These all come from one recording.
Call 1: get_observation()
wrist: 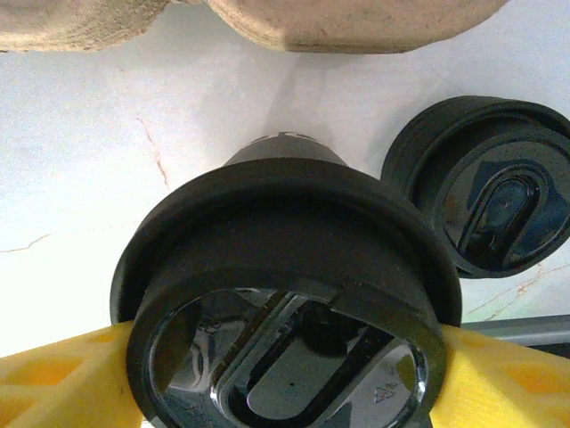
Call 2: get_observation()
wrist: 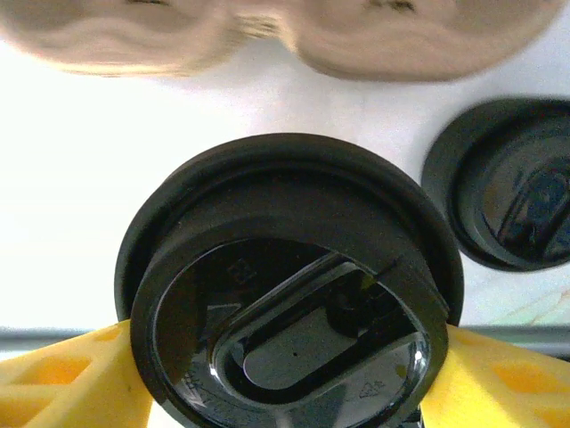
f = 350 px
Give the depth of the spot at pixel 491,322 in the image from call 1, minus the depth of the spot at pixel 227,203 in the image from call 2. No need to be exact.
16 cm

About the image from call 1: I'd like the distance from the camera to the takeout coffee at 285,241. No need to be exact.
Approx. 7 cm

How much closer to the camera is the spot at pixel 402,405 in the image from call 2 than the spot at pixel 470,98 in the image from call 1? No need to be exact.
10 cm

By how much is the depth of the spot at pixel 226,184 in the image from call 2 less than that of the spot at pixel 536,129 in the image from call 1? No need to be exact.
6 cm

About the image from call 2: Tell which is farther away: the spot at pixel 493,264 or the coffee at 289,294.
The spot at pixel 493,264

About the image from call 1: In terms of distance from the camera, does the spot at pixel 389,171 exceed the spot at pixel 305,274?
Yep

